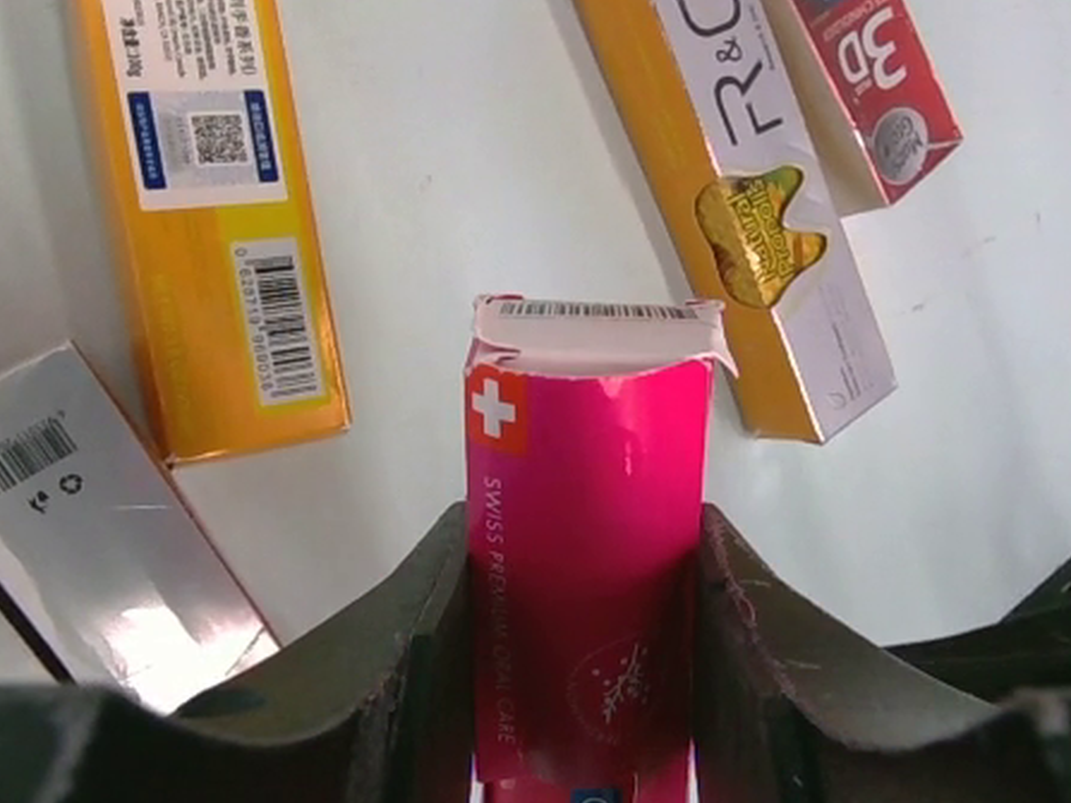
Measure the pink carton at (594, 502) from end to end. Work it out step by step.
Physical size ≈ 6.5 cm
Edges: (587, 785), (599, 306)
Size in pixels = √((599 − 587)² + (785 − 306)²) = 479 px
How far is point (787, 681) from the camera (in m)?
0.078
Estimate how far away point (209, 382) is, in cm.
23.8
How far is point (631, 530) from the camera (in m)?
0.114
